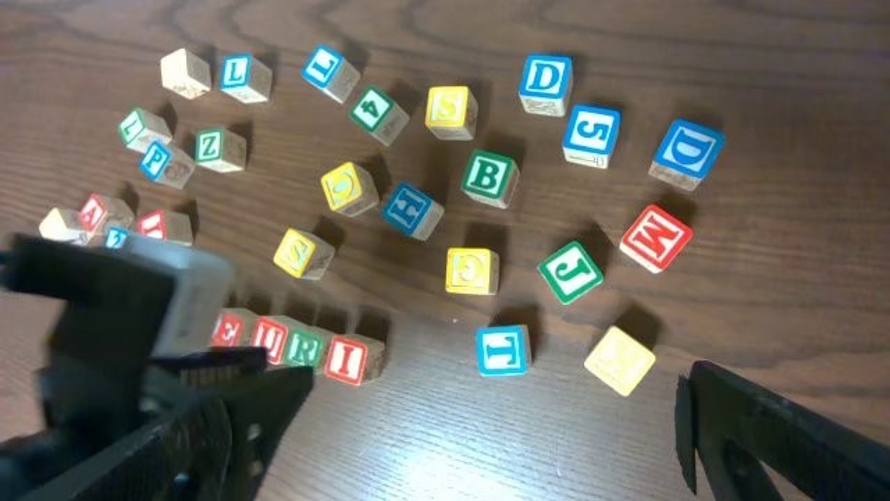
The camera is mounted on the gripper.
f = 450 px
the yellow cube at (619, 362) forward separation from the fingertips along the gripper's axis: 5.7in
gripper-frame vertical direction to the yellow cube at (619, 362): down
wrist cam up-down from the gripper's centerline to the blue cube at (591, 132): up by 0.7in
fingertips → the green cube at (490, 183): 9.1in
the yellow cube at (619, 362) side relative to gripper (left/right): right
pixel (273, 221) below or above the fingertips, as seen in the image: above
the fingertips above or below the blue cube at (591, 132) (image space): below
